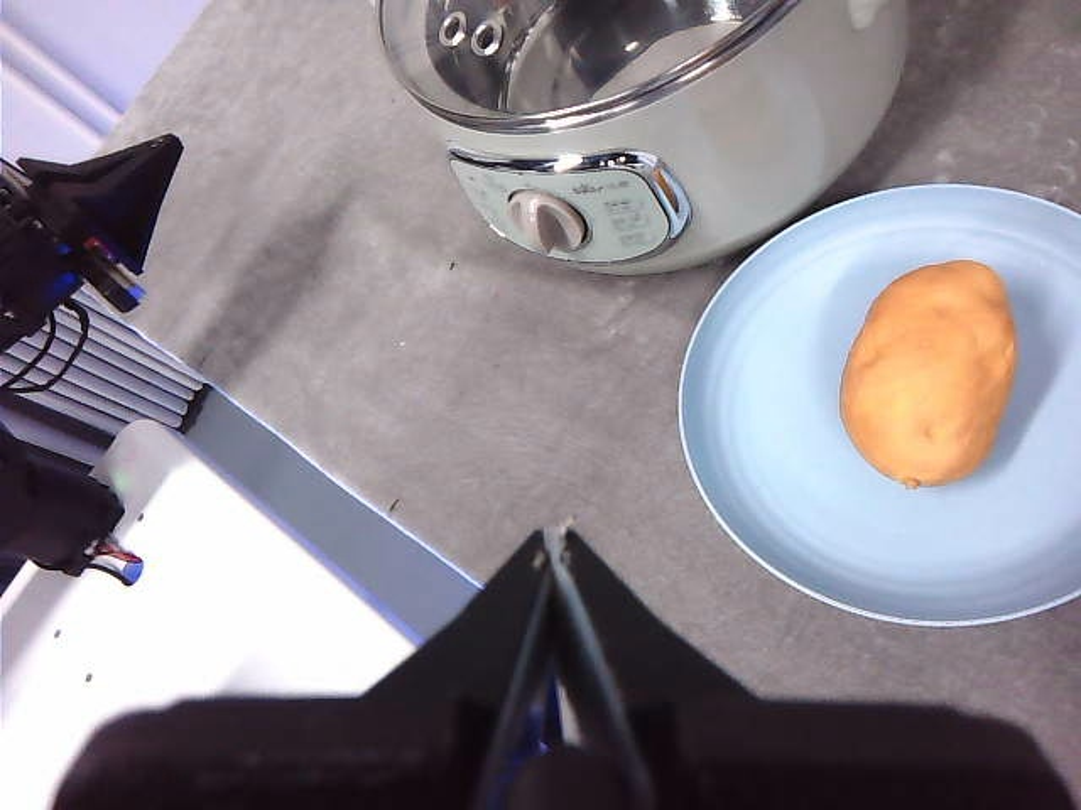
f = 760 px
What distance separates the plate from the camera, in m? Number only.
0.359
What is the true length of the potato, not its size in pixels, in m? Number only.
0.092
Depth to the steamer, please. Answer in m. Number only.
0.322
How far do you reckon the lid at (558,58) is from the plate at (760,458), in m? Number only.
0.284
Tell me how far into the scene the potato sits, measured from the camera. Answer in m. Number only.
0.288
